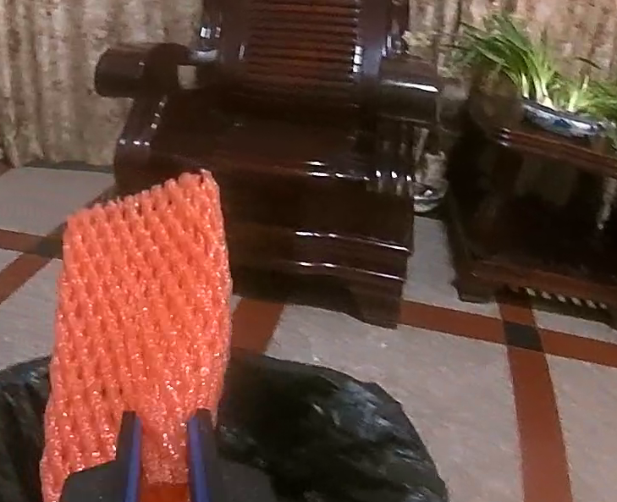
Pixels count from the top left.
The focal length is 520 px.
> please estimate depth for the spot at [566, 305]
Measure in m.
approx. 1.515 m
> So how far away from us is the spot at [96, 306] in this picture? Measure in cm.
approx. 14.9 cm
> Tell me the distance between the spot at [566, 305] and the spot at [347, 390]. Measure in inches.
approx. 57.6 in
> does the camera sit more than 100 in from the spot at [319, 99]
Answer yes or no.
no
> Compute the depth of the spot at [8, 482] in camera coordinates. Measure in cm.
approx. 28.0 cm
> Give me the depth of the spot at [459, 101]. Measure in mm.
approx. 1708 mm
